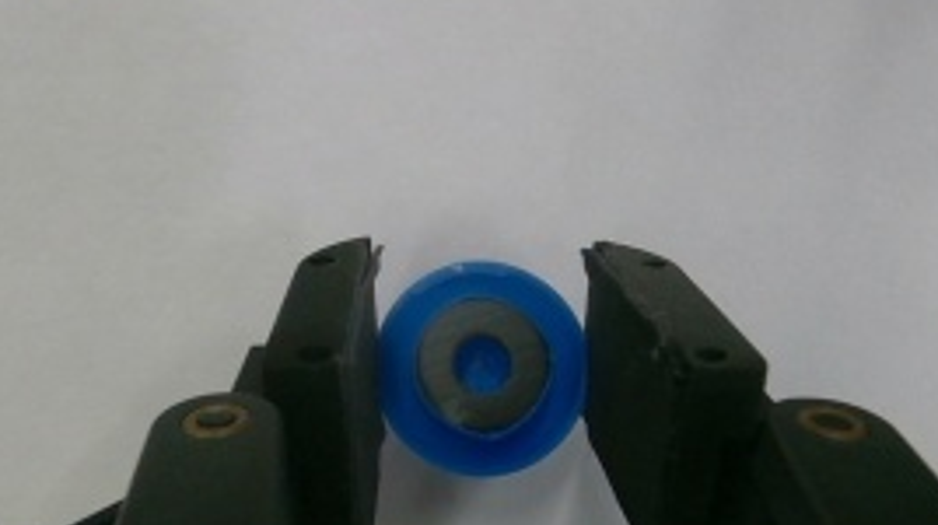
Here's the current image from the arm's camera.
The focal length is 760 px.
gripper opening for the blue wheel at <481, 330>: 26 mm
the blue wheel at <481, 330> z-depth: 98 mm
